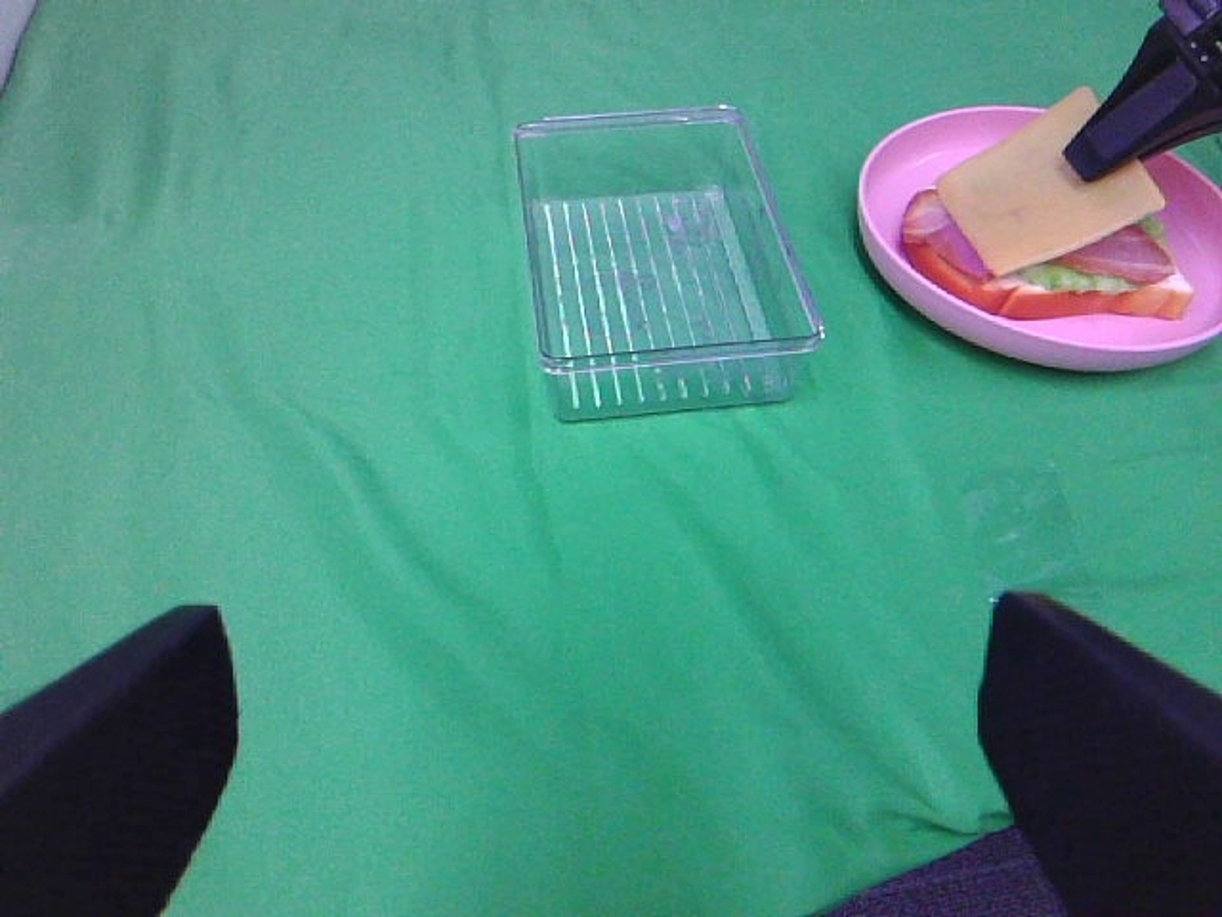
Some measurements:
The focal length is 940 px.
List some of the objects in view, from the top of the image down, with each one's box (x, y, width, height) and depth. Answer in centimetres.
- clear plastic basket: [514, 105, 309, 315]; 53.3 cm
- pink plate: [857, 107, 365, 264]; 57.6 cm
- ham slice: [903, 189, 273, 96]; 50.4 cm
- green lettuce: [1018, 216, 149, 76]; 49.4 cm

